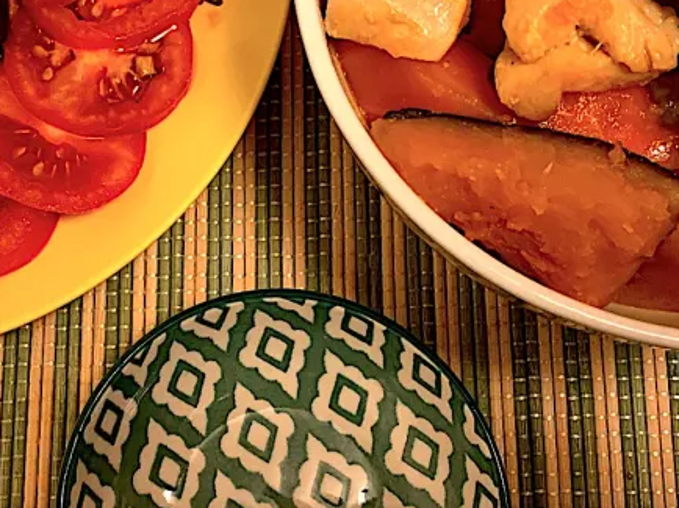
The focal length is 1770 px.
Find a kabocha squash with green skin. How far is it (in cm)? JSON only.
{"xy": [540, 197], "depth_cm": 33.4}
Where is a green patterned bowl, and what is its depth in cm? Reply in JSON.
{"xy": [282, 469], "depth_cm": 38.1}
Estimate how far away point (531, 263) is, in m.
0.34
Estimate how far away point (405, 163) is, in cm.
34.2
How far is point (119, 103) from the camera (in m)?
0.42
